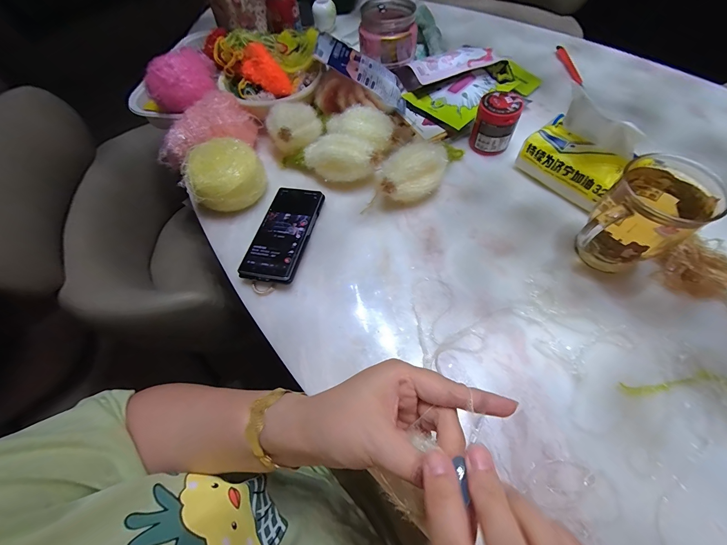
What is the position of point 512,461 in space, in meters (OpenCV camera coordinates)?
(0.150, 0.190, 0.310)

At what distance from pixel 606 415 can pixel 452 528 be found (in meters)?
0.28

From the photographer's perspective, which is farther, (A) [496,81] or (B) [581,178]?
(A) [496,81]

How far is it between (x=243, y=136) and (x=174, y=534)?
0.52m

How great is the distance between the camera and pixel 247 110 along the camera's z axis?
0.54m

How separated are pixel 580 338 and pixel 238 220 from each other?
490 mm

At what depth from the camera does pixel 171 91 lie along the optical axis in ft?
1.78

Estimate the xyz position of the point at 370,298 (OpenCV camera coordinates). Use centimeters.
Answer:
(0.8, 3.4, 40.0)

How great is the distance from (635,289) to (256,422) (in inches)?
18.01

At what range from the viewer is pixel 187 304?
550 mm

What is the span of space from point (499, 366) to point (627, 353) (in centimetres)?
14.1

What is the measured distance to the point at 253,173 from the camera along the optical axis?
464 mm

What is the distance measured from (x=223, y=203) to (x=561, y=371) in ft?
1.61

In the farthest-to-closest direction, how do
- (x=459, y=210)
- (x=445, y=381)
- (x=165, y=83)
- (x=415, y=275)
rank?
(x=165, y=83)
(x=459, y=210)
(x=415, y=275)
(x=445, y=381)

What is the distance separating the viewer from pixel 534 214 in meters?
0.46

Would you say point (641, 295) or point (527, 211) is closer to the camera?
point (641, 295)

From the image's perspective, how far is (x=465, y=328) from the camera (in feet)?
1.23

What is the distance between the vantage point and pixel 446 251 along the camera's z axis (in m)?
0.43

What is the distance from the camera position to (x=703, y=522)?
275 mm

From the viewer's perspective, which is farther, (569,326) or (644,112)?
(644,112)

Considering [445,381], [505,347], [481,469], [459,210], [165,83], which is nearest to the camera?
[481,469]

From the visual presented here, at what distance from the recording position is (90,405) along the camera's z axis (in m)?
0.29

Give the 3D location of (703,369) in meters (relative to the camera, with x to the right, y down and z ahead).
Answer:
(0.366, 0.105, 0.334)
